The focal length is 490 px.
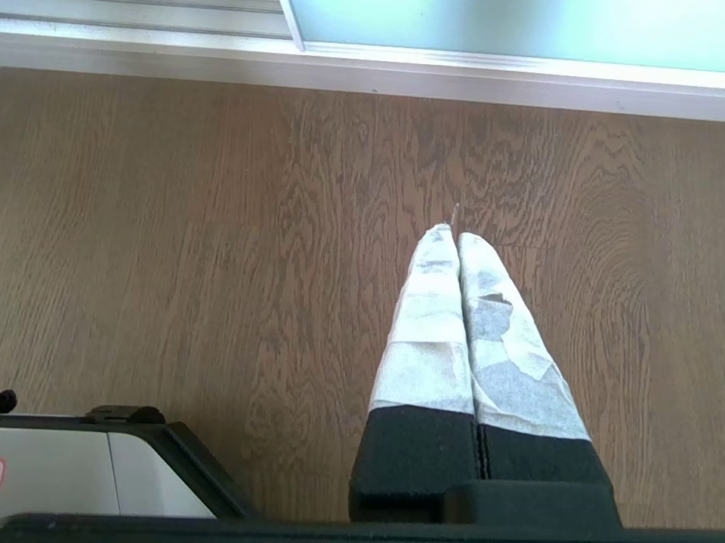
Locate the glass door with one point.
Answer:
(587, 26)

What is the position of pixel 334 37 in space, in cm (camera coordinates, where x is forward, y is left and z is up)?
(65.8, 3.6, 31.6)

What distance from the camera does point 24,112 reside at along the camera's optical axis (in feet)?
2.517

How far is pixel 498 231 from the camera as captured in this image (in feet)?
2.175

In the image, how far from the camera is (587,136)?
67.6 cm

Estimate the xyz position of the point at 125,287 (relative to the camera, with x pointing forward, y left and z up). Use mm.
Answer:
(694, 321, -22)

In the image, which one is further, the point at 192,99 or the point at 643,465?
the point at 192,99

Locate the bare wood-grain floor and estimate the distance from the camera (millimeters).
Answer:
(150, 227), 712 millimeters

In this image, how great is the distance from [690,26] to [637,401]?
1.526ft

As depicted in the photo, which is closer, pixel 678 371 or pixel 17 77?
pixel 678 371

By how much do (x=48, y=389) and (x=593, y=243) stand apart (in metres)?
0.754

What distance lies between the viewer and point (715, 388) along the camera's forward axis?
59.8 cm

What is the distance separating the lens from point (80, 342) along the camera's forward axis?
2.240 feet

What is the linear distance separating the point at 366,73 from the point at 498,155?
0.730 ft

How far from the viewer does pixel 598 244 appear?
645mm

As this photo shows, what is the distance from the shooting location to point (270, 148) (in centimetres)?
72.3

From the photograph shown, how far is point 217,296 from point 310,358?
15.5 cm

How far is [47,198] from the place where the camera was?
73.3 centimetres
